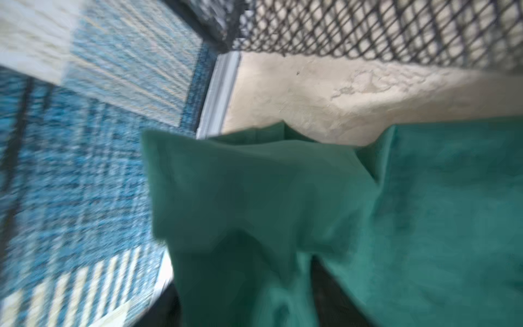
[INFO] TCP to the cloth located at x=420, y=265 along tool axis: 10 millimeters.
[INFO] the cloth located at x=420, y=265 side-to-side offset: Right by 105 millimeters.
